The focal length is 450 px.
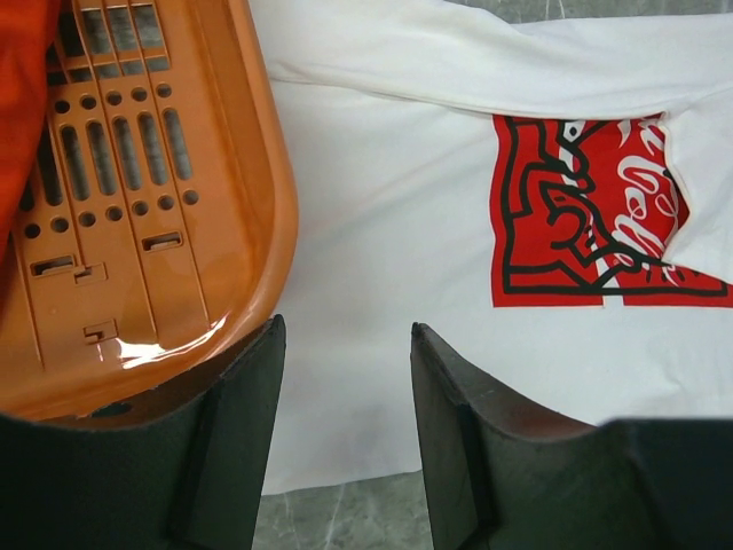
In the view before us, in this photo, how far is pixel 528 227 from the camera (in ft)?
1.216

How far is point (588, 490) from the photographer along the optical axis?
0.039m

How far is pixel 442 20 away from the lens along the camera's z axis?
38.4 centimetres

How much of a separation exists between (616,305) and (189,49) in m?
0.394

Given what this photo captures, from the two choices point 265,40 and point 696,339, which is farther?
point 696,339

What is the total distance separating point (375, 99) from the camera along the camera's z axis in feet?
1.171

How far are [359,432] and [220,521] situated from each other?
239 millimetres

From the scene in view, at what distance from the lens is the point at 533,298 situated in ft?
1.189

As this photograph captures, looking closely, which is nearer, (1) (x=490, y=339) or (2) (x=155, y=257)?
(2) (x=155, y=257)

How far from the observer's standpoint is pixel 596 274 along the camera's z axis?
14.96 inches

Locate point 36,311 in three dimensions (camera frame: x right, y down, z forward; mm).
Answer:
(-201, 20, 272)

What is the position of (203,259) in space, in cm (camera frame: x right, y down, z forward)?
(-10.9, -1.2, 30.1)

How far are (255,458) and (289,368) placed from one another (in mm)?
202

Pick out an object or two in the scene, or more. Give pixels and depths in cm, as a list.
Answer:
- basket [229,229]: 30.7 cm

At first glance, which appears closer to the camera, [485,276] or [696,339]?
[485,276]

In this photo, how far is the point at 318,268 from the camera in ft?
1.075

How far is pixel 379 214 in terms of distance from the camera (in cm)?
34.4

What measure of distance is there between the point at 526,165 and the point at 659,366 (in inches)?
8.13
